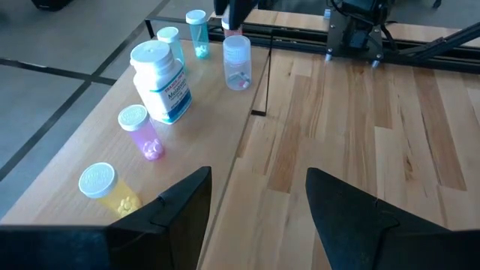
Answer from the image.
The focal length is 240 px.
To center on the yellow bottle @ x=100, y=184, the arm must translate left.
The pink bottle @ x=133, y=116 sits 0.155 meters from the gripper's fingertips.
To face the ribbed white cap @ x=237, y=55 head-on, the hand should translate 0.016 meters to the left and 0.048 meters up.
Along the camera's viewing axis, the ribbed white cap @ x=237, y=55 is 0.277 meters out.
